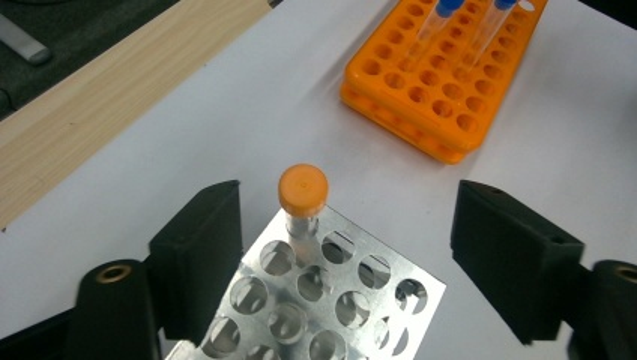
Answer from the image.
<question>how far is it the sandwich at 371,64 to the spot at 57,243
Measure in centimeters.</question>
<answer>sandwich not visible</answer>
